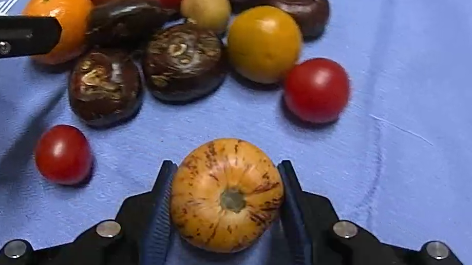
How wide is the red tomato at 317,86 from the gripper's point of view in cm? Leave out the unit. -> 3.1
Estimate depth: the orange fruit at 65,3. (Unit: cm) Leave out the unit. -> 15.3
